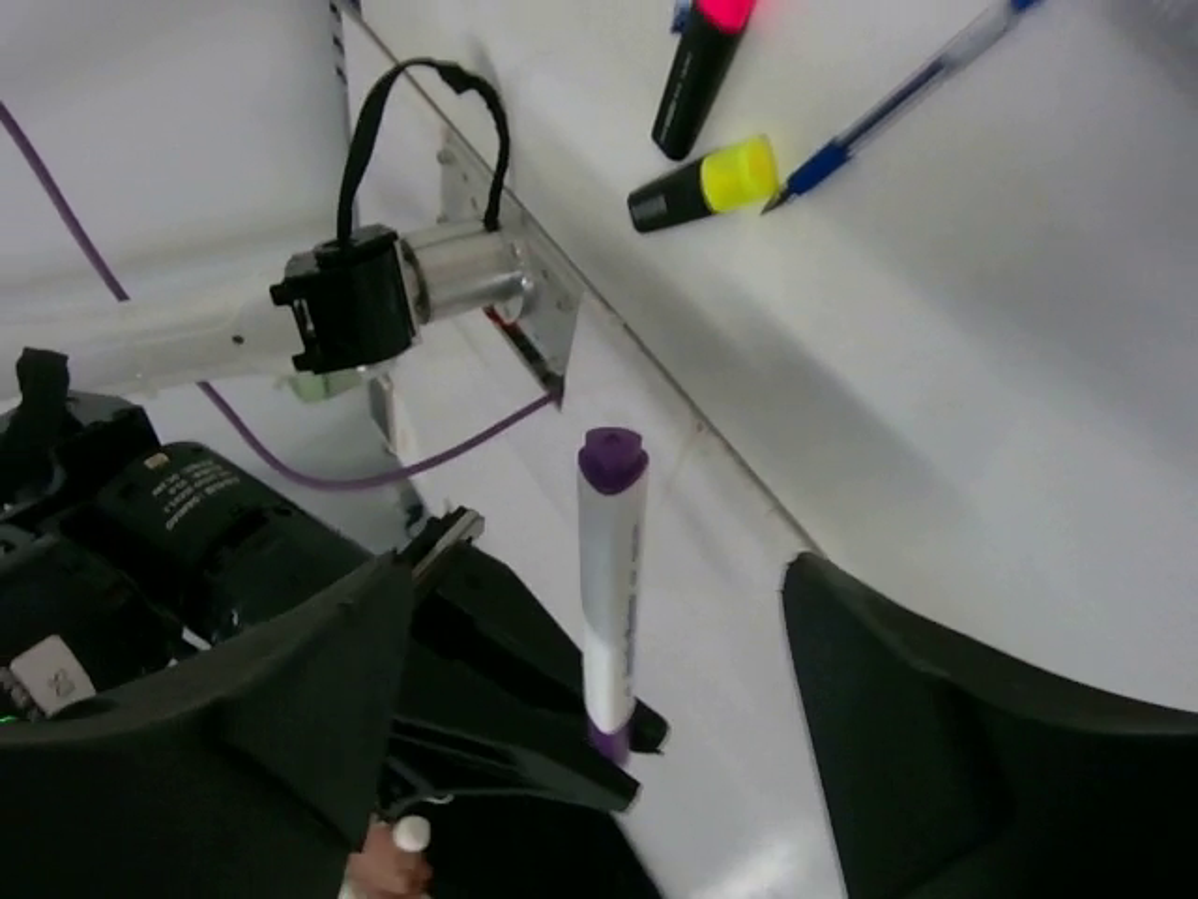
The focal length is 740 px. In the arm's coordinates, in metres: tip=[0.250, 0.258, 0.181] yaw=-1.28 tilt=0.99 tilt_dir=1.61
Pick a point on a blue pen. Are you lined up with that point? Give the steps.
Blue pen: pixel (979, 42)
Going straight down, the gripper lands at: (1094, 320)
Gap right in the picture ≈ -0.063 m
Gap up in the picture ≈ 0.073 m
Picture right, in the arm's axes = (cos(yaw), sin(yaw)) = (cos(-1.28), sin(-1.28)) = (0.287, -0.958)
Picture up, in the arm's axes = (-sin(yaw), cos(yaw)) = (0.958, 0.287)
Move = gap right × picture right + gap up × picture up = -0.063 × (0.287, -0.958) + 0.073 × (0.958, 0.287) = (0.052, 0.081) m
Goal = tip + move = (0.250, 0.258) + (0.052, 0.081) = (0.302, 0.339) m
Length of the move = √(0.052² + 0.081²) = 0.096 m
Lined up (within 0.02 m)? 0.096 ≥ 0.02, so no
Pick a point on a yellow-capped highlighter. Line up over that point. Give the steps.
Yellow-capped highlighter: pixel (730, 178)
Going straight down, the gripper lands at: (1094, 320)
Gap right in the picture ≈ -0.159 m
Gap up in the picture ≈ 0.009 m
Picture right, in the arm's axes = (cos(yaw), sin(yaw)) = (cos(-1.28), sin(-1.28)) = (0.287, -0.958)
Picture up, in the arm's axes = (-sin(yaw), cos(yaw)) = (0.958, 0.287)
Move = gap right × picture right + gap up × picture up = -0.159 × (0.287, -0.958) + 0.009 × (0.958, 0.287) = (-0.037, 0.155) m
Goal = tip + move = (0.250, 0.258) + (-0.037, 0.155) = (0.213, 0.413) m
Length of the move = √((-0.037)² + 0.155²) = 0.159 m
Already lined up (within 0.02 m)? 0.159 ≥ 0.02, so no
